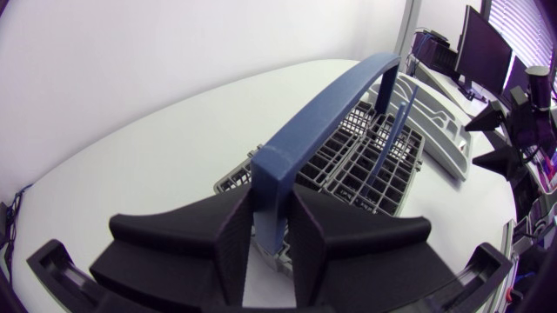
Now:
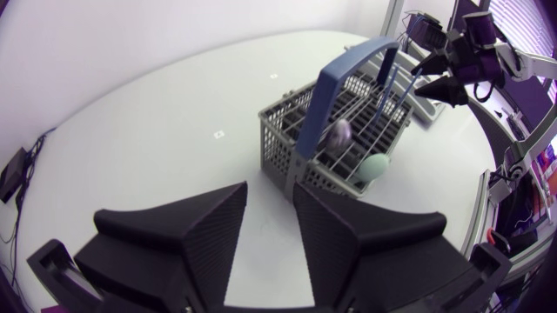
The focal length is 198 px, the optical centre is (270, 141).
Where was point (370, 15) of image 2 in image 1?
[377, 36]
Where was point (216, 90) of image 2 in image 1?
[206, 164]
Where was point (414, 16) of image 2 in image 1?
[421, 35]
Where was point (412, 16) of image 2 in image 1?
[419, 34]
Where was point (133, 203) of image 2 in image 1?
out of view
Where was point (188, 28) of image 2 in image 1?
[168, 66]
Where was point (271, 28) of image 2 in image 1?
[272, 60]
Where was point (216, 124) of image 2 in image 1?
hidden
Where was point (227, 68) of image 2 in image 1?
[219, 124]
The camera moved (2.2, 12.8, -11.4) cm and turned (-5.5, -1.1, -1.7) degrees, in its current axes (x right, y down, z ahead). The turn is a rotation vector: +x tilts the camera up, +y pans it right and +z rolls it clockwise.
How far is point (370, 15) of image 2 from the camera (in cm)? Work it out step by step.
Match in image 1: (377, 36)
Lens distortion: too large to triangulate
Estimated depth ≈ 96.1 cm
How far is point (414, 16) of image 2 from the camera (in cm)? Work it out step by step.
Match in image 1: (421, 35)
Lens distortion: too large to triangulate
Estimated depth ≈ 91.1 cm
